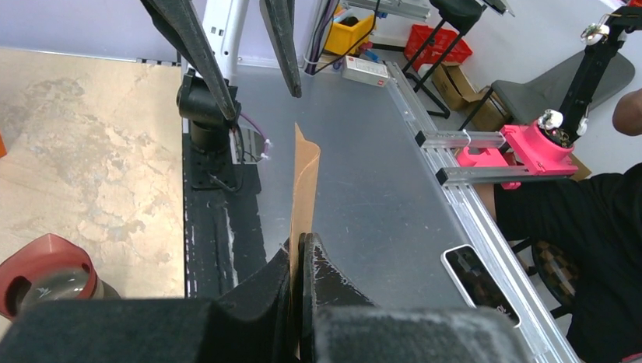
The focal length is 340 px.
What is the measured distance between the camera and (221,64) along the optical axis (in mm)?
467

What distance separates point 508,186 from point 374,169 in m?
0.377

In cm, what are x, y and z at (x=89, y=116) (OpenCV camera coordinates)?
(-39.5, -11.2, 57.0)

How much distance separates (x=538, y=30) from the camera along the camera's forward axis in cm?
226.4

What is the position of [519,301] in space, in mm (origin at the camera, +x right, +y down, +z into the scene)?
(347, 211, 575)

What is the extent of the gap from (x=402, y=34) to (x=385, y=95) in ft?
7.320

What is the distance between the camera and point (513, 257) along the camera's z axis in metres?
0.632

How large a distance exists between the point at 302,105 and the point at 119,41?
402 mm

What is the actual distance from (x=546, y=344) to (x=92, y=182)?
2.506 feet

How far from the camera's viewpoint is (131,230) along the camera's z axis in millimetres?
469

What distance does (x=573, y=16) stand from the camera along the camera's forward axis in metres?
2.070

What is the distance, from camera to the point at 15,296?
30.7cm

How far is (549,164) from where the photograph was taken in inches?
31.55

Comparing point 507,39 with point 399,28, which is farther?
point 399,28

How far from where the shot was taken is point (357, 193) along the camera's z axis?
0.626 meters

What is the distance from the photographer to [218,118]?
0.493 metres

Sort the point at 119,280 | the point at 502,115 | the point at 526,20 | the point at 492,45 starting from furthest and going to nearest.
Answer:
the point at 492,45 > the point at 526,20 > the point at 502,115 > the point at 119,280

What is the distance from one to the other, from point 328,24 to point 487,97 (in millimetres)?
1753

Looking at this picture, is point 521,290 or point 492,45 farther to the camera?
point 492,45

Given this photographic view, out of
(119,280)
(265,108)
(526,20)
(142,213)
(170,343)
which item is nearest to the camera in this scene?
(170,343)

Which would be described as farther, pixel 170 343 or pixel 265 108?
pixel 265 108

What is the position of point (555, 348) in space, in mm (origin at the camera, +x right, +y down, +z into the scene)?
(388, 277, 543)

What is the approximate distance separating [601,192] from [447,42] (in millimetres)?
2069
